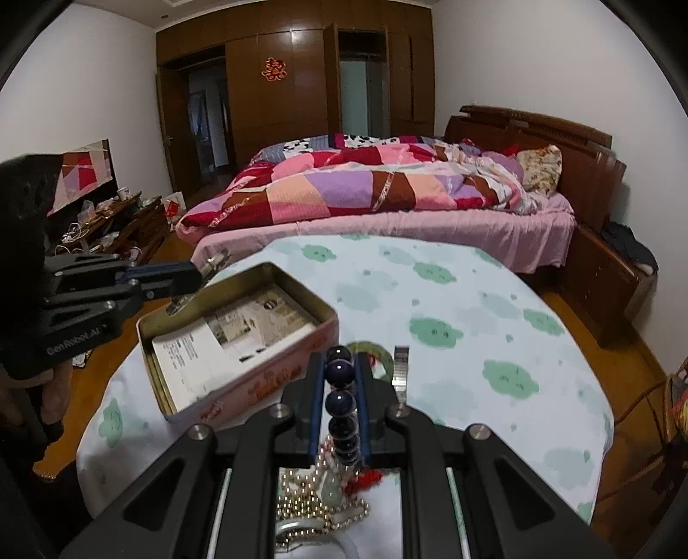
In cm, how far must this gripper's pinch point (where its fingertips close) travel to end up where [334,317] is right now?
13.0

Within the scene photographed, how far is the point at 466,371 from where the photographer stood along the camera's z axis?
0.798 feet

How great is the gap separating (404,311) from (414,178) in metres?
0.884

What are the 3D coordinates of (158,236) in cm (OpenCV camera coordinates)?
(-152.4, -49.3, 185.4)

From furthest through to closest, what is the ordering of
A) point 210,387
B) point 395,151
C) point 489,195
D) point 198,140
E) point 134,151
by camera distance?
point 198,140
point 134,151
point 395,151
point 489,195
point 210,387

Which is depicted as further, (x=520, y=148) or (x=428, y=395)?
(x=520, y=148)

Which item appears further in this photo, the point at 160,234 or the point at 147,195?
the point at 147,195

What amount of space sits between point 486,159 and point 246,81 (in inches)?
108.33

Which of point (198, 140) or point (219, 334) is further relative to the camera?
point (198, 140)

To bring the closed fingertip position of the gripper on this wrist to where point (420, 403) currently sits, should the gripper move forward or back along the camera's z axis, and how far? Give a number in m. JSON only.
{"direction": "forward", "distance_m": 0.094}

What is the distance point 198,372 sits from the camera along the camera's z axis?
0.250 metres

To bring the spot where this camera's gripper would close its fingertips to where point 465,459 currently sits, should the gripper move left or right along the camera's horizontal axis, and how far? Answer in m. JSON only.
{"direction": "right", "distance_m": 0.036}

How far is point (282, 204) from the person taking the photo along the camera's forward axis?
0.891 metres

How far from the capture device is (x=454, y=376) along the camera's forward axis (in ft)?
0.791

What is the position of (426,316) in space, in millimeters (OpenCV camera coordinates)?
(112, 28, 312)

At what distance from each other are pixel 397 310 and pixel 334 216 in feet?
2.204

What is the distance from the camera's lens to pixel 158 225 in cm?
186.3

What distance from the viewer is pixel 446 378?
0.241 meters

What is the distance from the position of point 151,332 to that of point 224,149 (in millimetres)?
4992

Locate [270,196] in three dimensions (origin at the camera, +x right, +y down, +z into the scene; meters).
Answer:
(-0.240, -0.357, 0.904)

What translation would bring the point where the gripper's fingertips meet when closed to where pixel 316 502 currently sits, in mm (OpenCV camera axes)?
(-16, 123, 26)

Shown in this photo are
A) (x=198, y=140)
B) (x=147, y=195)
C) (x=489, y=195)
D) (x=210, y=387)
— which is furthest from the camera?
(x=198, y=140)

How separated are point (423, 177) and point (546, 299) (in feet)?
3.253

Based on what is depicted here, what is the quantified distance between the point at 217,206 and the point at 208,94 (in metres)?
4.371

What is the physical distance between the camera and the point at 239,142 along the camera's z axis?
2.667 meters

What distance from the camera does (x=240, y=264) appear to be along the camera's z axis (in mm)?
421

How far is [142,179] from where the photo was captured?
2.042m
